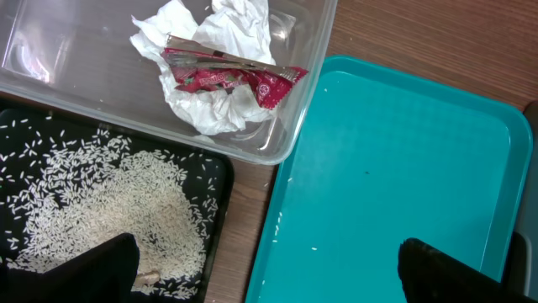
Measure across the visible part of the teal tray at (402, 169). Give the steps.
True size ≈ 30.2 cm
Edge pixels: (278, 174), (511, 233)
Size in the image = √((511 - 278)² + (233 - 174)²) = 240 px
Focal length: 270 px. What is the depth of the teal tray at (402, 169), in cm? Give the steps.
Distance = focal length · true size / size in the image = 270 · 30.2 / 240 = 34.0 cm
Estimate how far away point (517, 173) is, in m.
0.342
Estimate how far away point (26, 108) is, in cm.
28.9
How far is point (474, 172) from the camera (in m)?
0.346
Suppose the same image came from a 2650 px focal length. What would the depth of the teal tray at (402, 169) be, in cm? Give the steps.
Distance = focal length · true size / size in the image = 2650 · 30.2 / 240 = 333.5 cm
